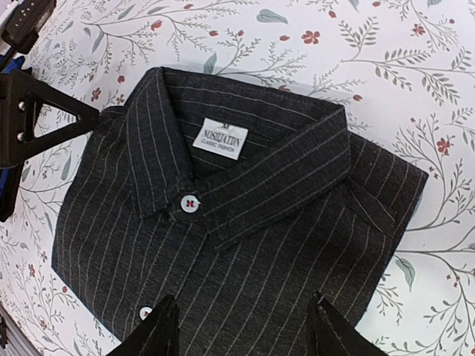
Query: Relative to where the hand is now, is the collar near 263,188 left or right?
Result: Right.
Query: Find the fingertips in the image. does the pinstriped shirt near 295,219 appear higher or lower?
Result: Higher.
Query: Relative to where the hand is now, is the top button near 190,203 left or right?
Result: Left.
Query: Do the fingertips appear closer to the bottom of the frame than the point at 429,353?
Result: No.
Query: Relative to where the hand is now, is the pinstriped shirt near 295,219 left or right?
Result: Right.
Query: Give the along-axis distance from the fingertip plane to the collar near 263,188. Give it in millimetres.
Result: 71 millimetres.
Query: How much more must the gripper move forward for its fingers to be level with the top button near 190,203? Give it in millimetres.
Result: 73 millimetres.
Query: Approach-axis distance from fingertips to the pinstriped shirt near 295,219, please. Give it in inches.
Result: 2.3 inches.
